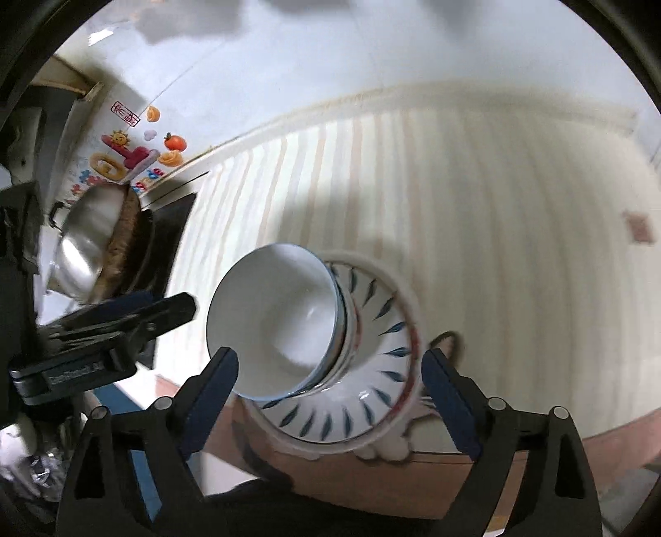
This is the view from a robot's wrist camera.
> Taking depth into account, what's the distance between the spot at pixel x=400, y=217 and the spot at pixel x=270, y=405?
25.4 centimeters or so.
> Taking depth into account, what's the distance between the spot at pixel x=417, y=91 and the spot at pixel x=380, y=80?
5.8 centimeters or so.
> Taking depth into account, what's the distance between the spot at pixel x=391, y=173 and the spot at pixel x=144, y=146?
55.5 centimeters or so.
